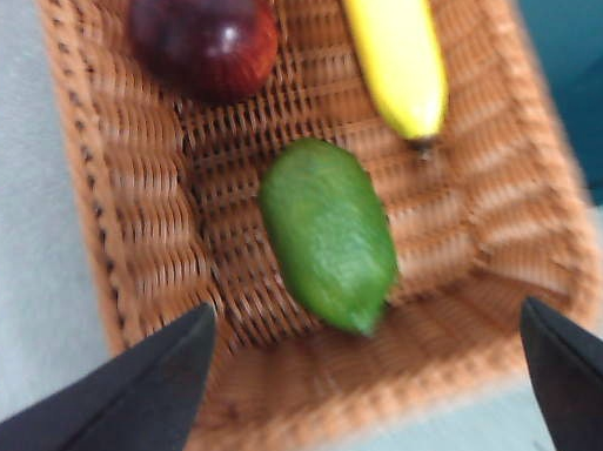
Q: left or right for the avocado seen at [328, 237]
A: Left
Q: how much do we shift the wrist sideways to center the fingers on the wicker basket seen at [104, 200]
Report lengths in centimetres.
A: Left: 10.3 centimetres
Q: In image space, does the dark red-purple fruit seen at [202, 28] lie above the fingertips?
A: Yes
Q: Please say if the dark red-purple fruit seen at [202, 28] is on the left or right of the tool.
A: Left
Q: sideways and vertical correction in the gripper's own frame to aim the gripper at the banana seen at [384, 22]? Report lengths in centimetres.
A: Right: 0.6 centimetres, up: 5.6 centimetres
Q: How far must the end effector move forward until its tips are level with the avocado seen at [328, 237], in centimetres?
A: Roughly 8.8 centimetres
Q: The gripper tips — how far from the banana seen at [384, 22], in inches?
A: Roughly 6.6 inches
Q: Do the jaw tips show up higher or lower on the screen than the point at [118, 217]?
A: Lower
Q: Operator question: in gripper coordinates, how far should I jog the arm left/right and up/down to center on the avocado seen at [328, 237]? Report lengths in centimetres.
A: Left: 1.8 centimetres, down: 2.3 centimetres
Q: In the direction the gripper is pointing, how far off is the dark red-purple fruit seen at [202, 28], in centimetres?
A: Roughly 12.2 centimetres
